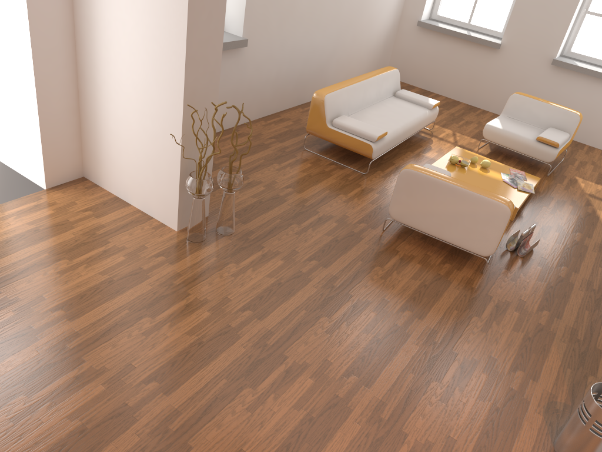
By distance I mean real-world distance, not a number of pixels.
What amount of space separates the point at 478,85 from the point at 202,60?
5887 mm

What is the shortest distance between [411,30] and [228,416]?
736cm

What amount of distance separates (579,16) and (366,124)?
4.17 m

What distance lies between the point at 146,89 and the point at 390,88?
151 inches

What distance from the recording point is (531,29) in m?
7.44

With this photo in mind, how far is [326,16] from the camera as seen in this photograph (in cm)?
659

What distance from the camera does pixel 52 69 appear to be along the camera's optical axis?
3.82m

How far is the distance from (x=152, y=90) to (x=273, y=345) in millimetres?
1918

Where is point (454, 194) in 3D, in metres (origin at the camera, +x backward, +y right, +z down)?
(-4.04, 1.19, -0.24)

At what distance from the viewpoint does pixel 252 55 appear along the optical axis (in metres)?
5.69

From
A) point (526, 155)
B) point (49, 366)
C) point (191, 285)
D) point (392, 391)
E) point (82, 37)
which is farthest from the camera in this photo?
point (526, 155)

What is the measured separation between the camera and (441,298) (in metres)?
3.86

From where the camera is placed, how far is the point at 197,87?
353 cm

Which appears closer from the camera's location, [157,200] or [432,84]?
[157,200]

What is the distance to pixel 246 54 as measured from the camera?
5590 mm

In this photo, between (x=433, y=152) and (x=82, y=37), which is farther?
(x=433, y=152)

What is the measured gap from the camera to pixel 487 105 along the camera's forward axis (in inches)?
321

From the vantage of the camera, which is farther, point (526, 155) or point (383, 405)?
point (526, 155)

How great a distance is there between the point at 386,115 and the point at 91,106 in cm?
331

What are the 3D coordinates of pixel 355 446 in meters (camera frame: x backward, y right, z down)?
(-2.68, 0.28, 1.13)

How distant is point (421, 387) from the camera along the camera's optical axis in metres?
3.09

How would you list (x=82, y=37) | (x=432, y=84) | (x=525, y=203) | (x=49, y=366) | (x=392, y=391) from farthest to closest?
(x=432, y=84) > (x=525, y=203) > (x=82, y=37) > (x=392, y=391) > (x=49, y=366)

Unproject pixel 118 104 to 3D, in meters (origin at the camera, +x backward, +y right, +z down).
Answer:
(-3.87, -1.35, -0.90)
